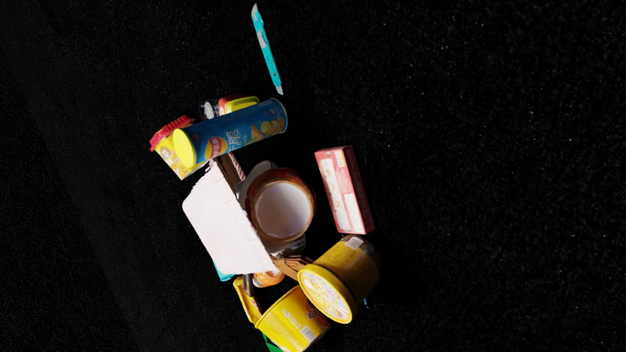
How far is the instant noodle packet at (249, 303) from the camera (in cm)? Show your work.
Endpoints: (236, 277), (257, 322)
True span ≈ 12.6 cm
Span in the image = √((257 - 236)² + (322 - 277)²) = 50 px
Focal length ≈ 550 px
Depth = focal length × true span / span in the image = 550 × 12.6 / 50 = 138.6 cm
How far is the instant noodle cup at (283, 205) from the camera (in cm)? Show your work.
Endpoints: (280, 167), (280, 242)
True span ≈ 13.7 cm
Span in the image = 242 - 167 = 75 px
Depth = focal length × true span / span in the image = 550 × 13.7 / 75 = 100.5 cm
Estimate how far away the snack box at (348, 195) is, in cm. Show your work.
Endpoints: (332, 147), (357, 234)
True span ≈ 15.5 cm
Span in the image = √((357 - 332)² + (234 - 147)²) = 91 px
Depth = focal length × true span / span in the image = 550 × 15.5 / 91 = 93.7 cm
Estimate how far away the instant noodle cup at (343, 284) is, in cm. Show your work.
Endpoints: (312, 304), (379, 256)
True span ≈ 14.0 cm
Span in the image = √((379 - 312)² + (304 - 256)²) = 82 px
Depth = focal length × true span / span in the image = 550 × 14.0 / 82 = 93.9 cm
